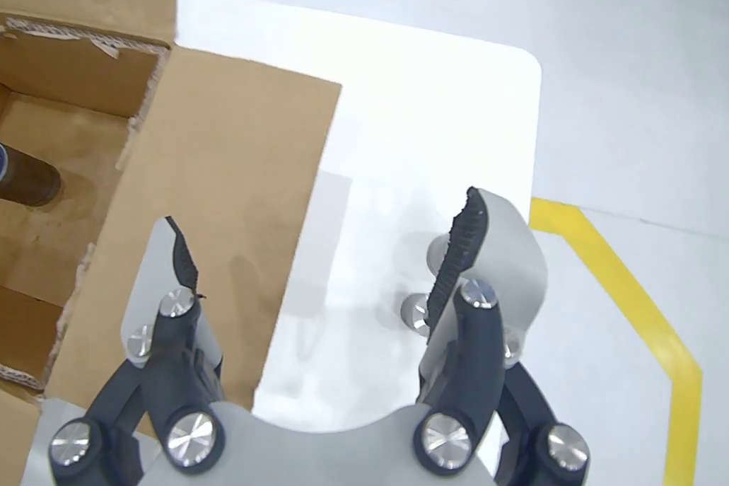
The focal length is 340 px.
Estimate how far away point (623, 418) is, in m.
0.79
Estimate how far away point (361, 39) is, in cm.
41.2
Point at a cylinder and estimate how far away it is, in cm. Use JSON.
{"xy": [10, 176], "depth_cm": 30.9}
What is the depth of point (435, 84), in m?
0.39
